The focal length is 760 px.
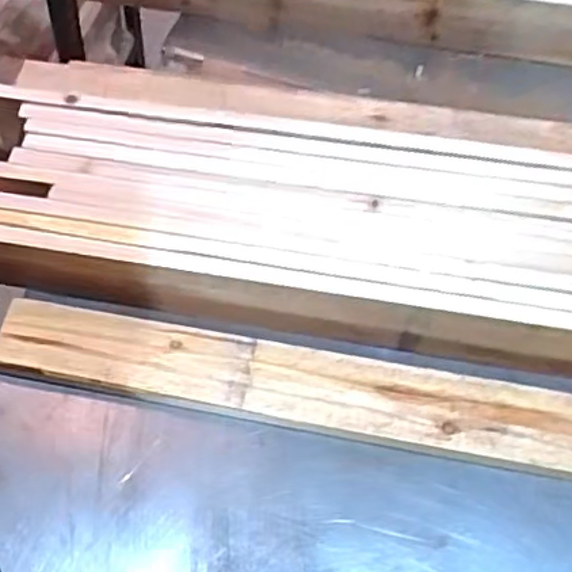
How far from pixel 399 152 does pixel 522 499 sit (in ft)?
0.875

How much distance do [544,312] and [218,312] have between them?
223 mm

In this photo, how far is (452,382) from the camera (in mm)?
546

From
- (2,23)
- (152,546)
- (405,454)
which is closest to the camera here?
(152,546)

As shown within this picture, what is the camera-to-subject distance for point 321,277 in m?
0.539

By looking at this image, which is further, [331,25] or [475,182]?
[331,25]

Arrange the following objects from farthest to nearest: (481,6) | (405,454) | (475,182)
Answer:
1. (481,6)
2. (475,182)
3. (405,454)

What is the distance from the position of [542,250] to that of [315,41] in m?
0.327

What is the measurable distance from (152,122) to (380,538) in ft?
1.173

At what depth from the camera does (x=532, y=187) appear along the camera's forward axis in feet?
1.947

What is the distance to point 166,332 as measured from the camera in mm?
555

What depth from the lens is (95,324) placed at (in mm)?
560

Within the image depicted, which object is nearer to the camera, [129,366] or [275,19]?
[129,366]

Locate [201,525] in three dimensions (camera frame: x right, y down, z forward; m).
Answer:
(-0.056, 0.159, 0.486)

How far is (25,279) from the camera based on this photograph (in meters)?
0.572

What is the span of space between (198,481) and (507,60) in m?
0.488

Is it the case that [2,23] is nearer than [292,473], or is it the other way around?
[292,473]

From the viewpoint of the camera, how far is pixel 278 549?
1.586 feet

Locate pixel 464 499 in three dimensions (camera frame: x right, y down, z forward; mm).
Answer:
(119, 145, 517)

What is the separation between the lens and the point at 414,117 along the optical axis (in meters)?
0.663

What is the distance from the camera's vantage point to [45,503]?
489 millimetres

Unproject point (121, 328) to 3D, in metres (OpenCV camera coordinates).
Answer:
(-0.124, 0.032, 0.557)

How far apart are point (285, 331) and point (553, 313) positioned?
0.181 metres
